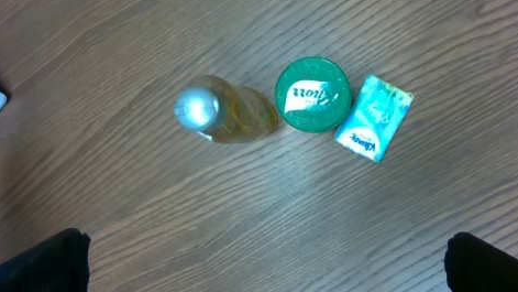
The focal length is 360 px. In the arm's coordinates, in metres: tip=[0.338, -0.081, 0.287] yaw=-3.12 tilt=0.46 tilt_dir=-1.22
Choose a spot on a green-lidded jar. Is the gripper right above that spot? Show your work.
Green-lidded jar: pixel (312, 90)
Spot straight below the gripper: (320, 152)
Error right in the picture ≈ -0.003 m
Error up in the picture ≈ 0.059 m
Picture right, in the arm's axes = (cos(yaw), sin(yaw)) = (cos(-3.12), sin(-3.12)) = (-1.000, -0.022)
Picture up, in the arm's axes = (-sin(yaw), cos(yaw)) = (0.022, -1.000)
Move = error right × picture right + error up × picture up = -0.003 × (-1.000, -0.022) + 0.059 × (0.022, -1.000) = (0.004, -0.059) m
Goal = tip + move = (0.338, -0.081) + (0.004, -0.059) = (0.342, -0.140) m
Distance to move = √(0.004² + (-0.059)²) = 0.059 m
Lined up (within 0.02 m)? 0.059 ≥ 0.02, so no
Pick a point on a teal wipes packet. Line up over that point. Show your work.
Teal wipes packet: pixel (365, 131)
Spot straight below the gripper: (320, 152)
Error right in the picture ≈ 0.046 m
Error up in the picture ≈ 0.024 m
Picture right, in the arm's axes = (cos(yaw), sin(yaw)) = (cos(-3.12), sin(-3.12)) = (-1.000, -0.022)
Picture up, in the arm's axes = (-sin(yaw), cos(yaw)) = (0.022, -1.000)
Move = error right × picture right + error up × picture up = 0.046 × (-1.000, -0.022) + 0.024 × (0.022, -1.000) = (-0.045, -0.025) m
Goal = tip + move = (0.338, -0.081) + (-0.045, -0.025) = (0.293, -0.106) m
Distance to move = √((-0.045)² + (-0.025)²) = 0.051 m
Lined up already (within 0.02 m)? 0.051 ≥ 0.02, so no
